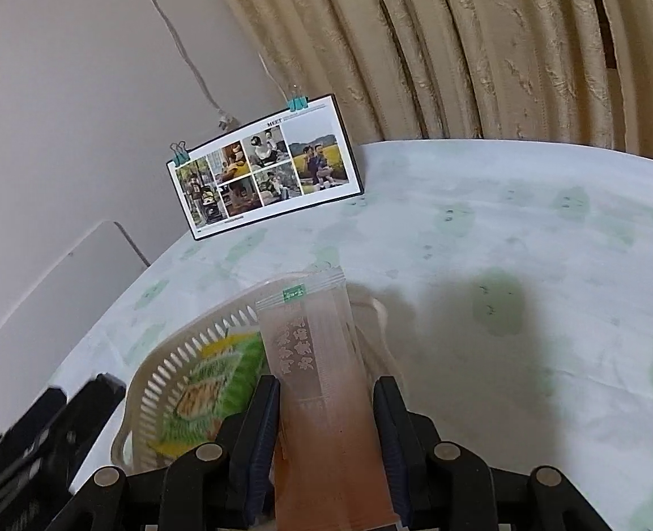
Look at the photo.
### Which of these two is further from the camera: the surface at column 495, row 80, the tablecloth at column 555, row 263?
the surface at column 495, row 80

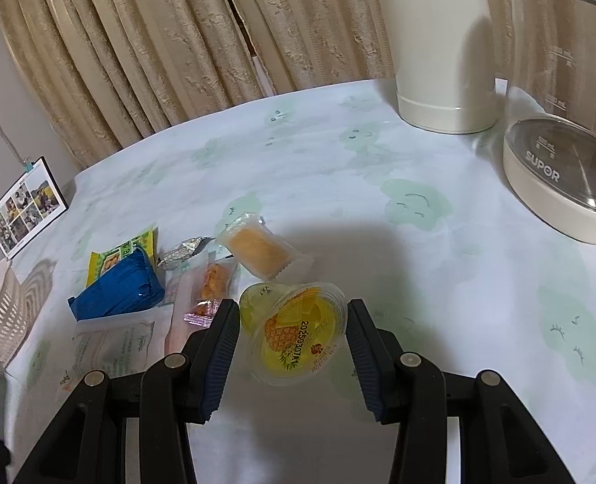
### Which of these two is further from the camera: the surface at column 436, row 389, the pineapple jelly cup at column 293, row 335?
the pineapple jelly cup at column 293, row 335

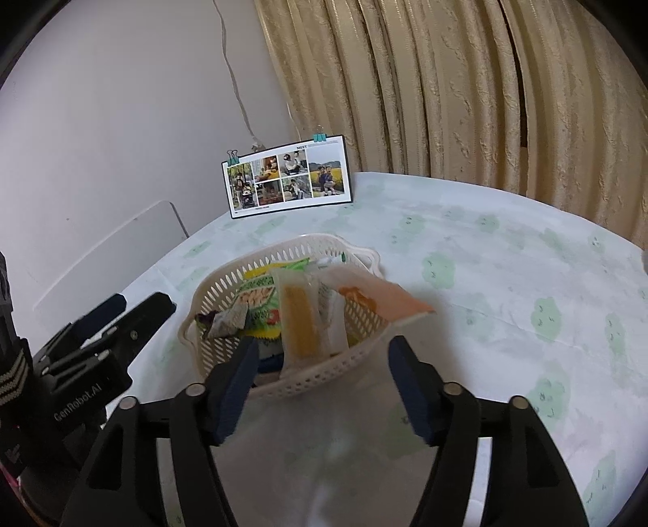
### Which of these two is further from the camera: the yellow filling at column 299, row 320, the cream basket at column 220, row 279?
the cream basket

